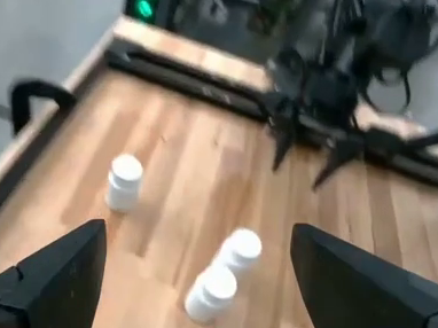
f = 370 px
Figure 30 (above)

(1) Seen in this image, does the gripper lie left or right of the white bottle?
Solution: right
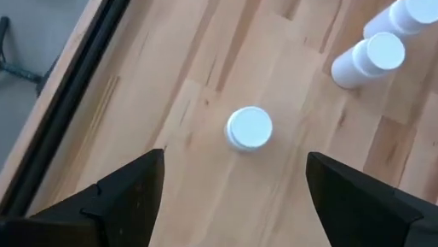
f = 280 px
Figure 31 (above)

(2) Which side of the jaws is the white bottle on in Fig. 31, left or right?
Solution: right
